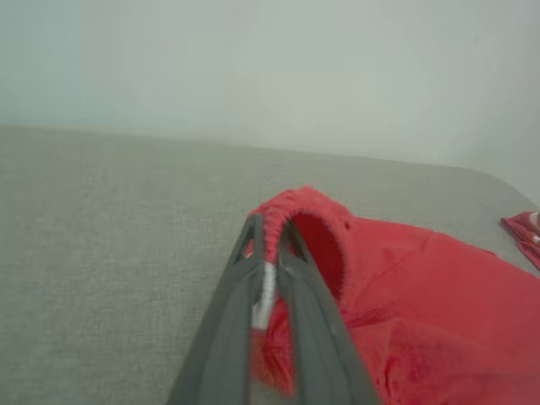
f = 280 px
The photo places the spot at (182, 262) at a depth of 19.0 cm.
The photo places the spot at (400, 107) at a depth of 57.9 cm.
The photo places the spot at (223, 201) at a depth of 25.1 cm.
